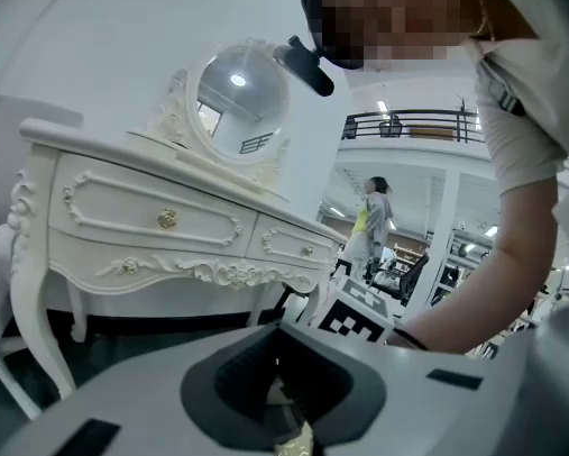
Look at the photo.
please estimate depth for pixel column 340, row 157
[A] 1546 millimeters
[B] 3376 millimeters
[B] 3376 millimeters
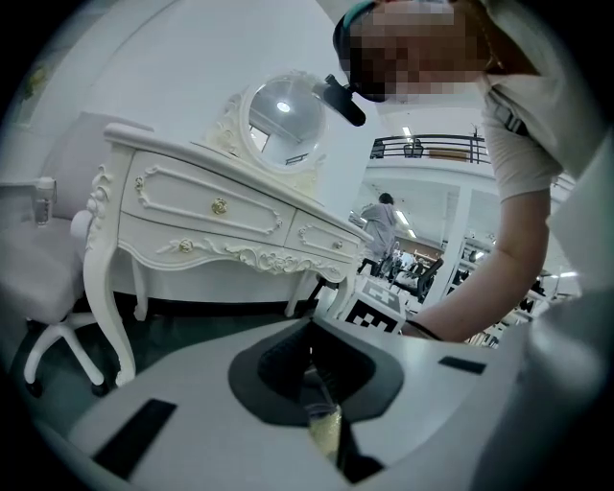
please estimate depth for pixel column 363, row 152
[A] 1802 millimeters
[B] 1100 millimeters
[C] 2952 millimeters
[B] 1100 millimeters
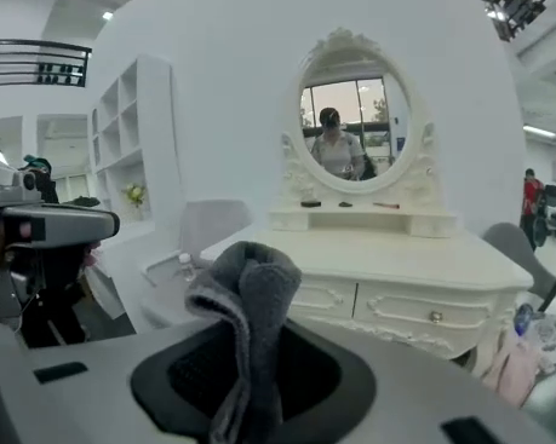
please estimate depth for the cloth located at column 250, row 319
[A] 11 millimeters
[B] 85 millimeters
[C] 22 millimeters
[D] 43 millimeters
[B] 85 millimeters
